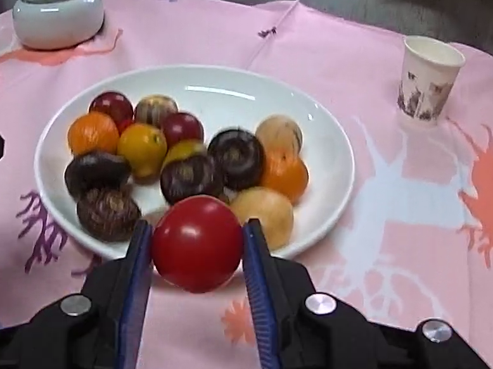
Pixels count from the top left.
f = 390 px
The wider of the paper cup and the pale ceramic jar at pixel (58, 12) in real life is the pale ceramic jar.
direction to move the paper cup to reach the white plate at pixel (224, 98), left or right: left
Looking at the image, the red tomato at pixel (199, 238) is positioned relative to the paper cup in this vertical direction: down.
